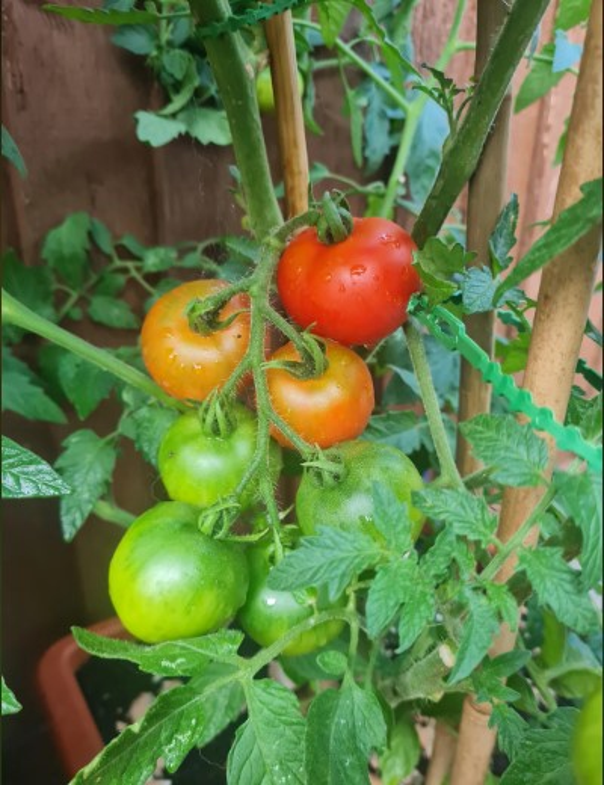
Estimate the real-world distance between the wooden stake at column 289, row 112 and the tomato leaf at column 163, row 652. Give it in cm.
Around 28.7 centimetres.
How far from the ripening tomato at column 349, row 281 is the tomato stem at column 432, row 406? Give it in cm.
Around 6.7 centimetres.
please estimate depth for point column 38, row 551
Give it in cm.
Around 83.5 centimetres.
